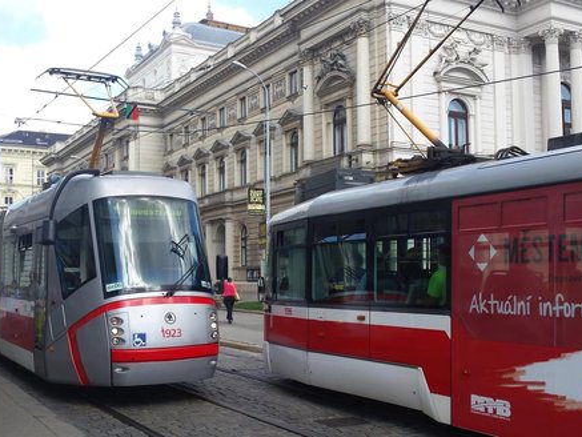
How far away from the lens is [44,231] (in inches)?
406

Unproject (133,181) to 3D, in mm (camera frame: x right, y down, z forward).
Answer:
(-2160, -504, 10243)

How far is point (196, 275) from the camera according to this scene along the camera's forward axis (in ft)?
33.2

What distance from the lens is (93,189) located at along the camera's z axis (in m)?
10.0

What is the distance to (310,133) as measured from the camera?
129ft

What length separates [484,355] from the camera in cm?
703

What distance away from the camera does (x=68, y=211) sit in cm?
1042

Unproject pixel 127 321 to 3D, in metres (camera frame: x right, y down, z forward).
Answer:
(-2.07, 1.30, 9.41)

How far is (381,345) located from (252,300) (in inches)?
1241

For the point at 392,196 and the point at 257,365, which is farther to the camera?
the point at 257,365

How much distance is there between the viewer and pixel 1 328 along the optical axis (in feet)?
44.1

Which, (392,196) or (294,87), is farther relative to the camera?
(294,87)

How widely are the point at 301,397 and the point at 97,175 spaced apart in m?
4.33

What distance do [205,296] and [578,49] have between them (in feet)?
108

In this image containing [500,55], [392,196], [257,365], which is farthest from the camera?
[500,55]

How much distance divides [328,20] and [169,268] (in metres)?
29.9

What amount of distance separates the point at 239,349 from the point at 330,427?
907 cm

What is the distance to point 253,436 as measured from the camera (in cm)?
802

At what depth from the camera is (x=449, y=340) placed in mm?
7483

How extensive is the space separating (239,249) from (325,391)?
37001mm

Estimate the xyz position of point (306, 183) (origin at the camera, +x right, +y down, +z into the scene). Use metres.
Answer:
(0.27, -0.58, 12.25)

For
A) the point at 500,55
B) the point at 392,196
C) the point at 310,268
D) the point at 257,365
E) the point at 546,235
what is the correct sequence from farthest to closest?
the point at 500,55, the point at 257,365, the point at 310,268, the point at 392,196, the point at 546,235

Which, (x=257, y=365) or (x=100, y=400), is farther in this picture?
(x=257, y=365)
